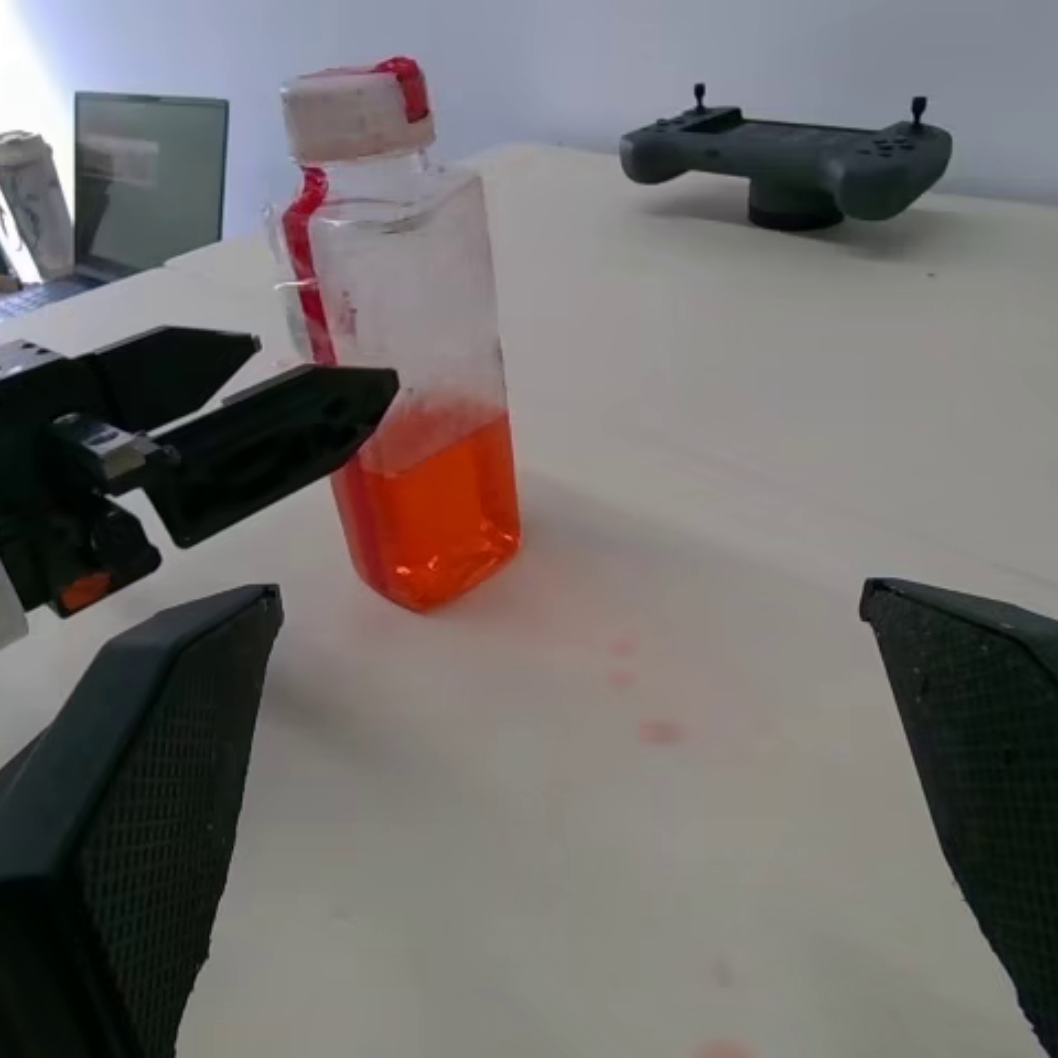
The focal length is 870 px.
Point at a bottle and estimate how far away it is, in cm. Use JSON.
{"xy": [389, 252], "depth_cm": 22.7}
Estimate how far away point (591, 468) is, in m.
0.35
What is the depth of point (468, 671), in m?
0.27
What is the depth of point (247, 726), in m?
0.09
